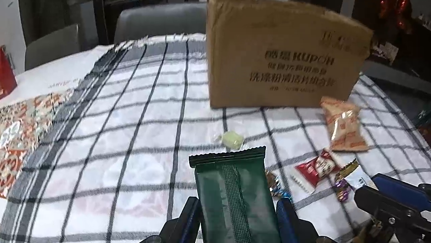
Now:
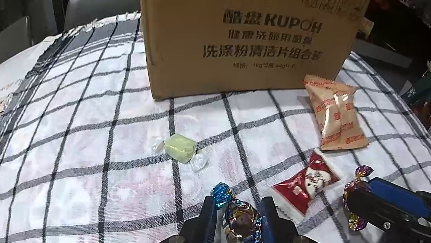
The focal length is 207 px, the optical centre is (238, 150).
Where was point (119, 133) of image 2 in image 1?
[185, 128]
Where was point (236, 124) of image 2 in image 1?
[271, 129]
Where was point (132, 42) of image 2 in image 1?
[186, 61]
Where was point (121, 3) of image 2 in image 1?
[168, 25]
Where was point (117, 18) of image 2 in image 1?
[166, 38]
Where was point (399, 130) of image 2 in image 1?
[399, 142]
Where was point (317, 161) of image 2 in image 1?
[325, 154]
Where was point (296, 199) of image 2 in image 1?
[309, 176]
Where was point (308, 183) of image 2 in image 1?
[318, 166]
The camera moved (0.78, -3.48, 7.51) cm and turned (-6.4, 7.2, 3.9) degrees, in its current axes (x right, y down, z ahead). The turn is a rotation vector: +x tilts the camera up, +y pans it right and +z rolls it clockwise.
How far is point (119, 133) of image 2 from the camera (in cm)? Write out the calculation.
In image 1: (185, 128)
Lens distortion: too large to triangulate
Depth by eye ≈ 16.7 cm
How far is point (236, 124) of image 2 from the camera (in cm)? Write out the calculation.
In image 1: (271, 129)
Lens distortion: small
Without the rotation = (271, 129) rotated by (6.4, -7.2, -3.9) degrees = (243, 104)
Parallax in y = 104 - 124 = -20 px
Pixels from centre = 104 - 150 = -46 px
Depth = (focal length · move down - pixels from centre · move ahead) / parallax = (207 · (-3.48) - (-46) · 7.51) / (-20) = (-720.36 - (-345.46)) / (-20) = -374.9 / (-20) = 18.7 cm
